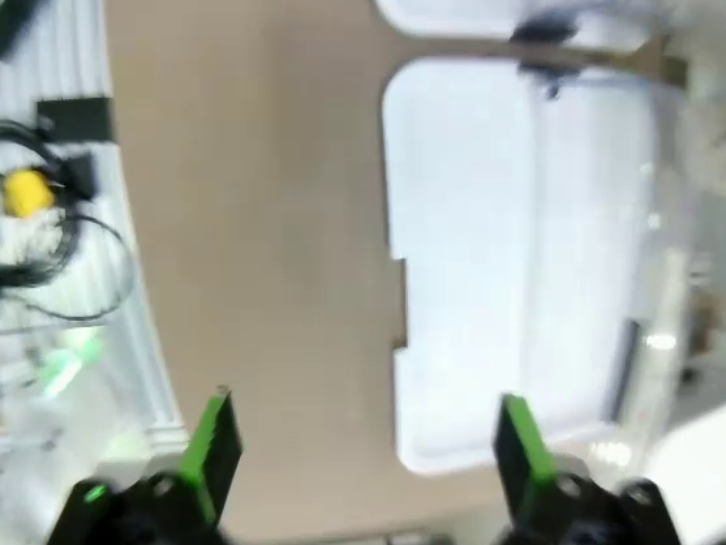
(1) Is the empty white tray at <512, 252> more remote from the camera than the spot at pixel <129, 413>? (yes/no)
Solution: no
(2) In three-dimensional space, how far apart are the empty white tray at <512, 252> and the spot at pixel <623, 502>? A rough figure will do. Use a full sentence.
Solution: Measured point to point, the empty white tray at <512, 252> and the spot at pixel <623, 502> are 41 cm apart.
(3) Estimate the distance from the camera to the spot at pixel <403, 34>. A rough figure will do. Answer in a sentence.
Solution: The camera's distance to the spot at pixel <403, 34> comes out to 39 cm.
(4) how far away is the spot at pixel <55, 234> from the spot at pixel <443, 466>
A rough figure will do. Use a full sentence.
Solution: The actual distance between the spot at pixel <443, 466> and the spot at pixel <55, 234> is close to 58 cm.
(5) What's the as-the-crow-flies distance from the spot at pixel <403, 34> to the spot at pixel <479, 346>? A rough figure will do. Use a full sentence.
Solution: The segment joining the spot at pixel <403, 34> and the spot at pixel <479, 346> has a length of 33 cm.
